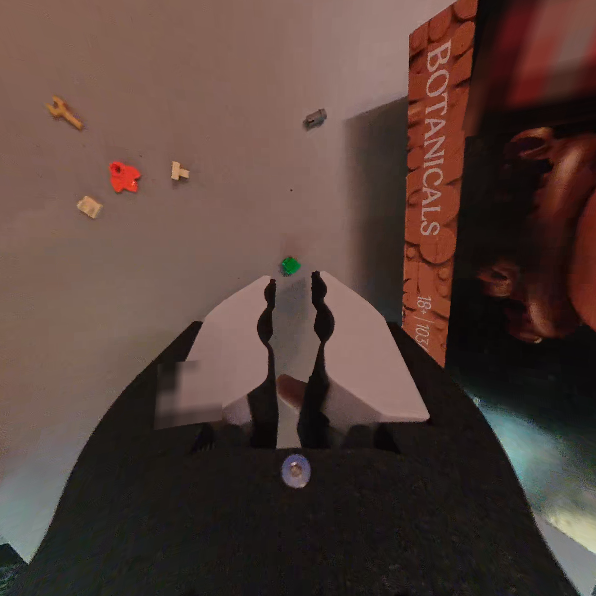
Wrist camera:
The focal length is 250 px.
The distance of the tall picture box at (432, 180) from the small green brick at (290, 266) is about 0.080m.
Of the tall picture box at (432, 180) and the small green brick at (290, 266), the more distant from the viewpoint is the small green brick.
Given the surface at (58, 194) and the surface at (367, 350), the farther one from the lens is the surface at (58, 194).
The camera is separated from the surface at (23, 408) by 0.168m.
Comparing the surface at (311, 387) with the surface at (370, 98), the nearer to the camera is the surface at (311, 387).
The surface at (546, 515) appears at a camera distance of 0.100m.
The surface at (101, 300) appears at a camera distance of 0.150m.
